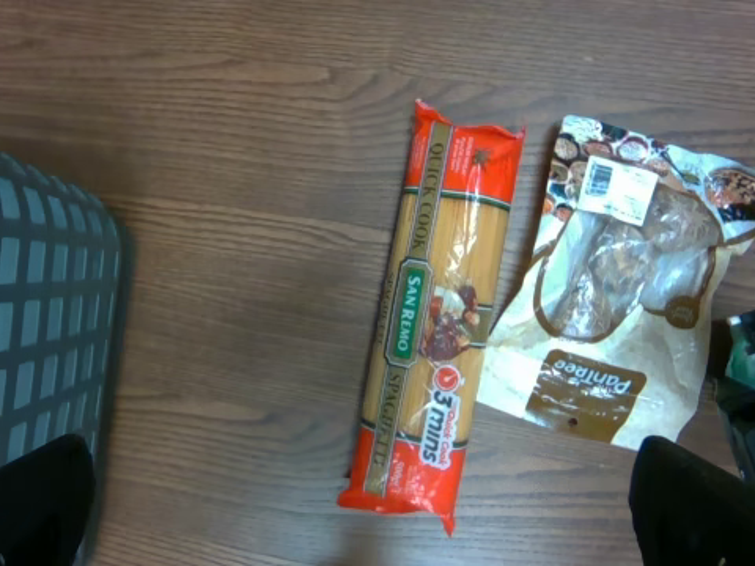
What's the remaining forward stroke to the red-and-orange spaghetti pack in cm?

Approximately 24.9 cm.

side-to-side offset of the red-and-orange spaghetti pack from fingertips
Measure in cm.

Approximately 5.7 cm right.

